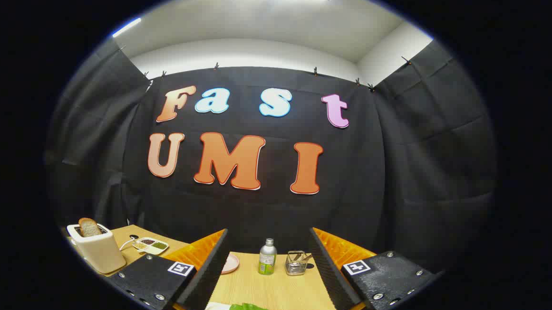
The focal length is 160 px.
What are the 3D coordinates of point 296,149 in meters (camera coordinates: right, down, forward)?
(0.107, -0.032, 0.795)

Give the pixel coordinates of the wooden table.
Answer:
(290, 294)

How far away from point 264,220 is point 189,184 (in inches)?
17.80

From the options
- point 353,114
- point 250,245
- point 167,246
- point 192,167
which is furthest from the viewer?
point 353,114

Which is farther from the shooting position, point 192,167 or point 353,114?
point 353,114

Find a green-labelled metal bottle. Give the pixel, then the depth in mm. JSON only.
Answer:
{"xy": [267, 257], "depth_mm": 401}

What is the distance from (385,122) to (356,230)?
79.2 centimetres

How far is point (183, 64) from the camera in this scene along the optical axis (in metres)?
1.037

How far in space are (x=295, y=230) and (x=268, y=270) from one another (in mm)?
327

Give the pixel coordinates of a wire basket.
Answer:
(296, 263)

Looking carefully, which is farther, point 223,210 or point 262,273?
point 223,210

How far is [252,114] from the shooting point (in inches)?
32.90

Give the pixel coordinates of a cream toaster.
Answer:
(97, 248)

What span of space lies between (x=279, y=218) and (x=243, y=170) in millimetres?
328

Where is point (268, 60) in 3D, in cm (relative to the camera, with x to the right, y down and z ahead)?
(-5.0, -90.6, 106.8)

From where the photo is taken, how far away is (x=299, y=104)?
869 mm

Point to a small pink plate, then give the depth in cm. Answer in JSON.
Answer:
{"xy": [231, 263], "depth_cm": 45.1}

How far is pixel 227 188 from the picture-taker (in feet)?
2.412

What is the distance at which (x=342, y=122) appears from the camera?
0.856 metres

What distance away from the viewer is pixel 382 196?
73.6cm

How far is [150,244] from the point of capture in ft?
1.313

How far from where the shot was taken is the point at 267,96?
0.871m
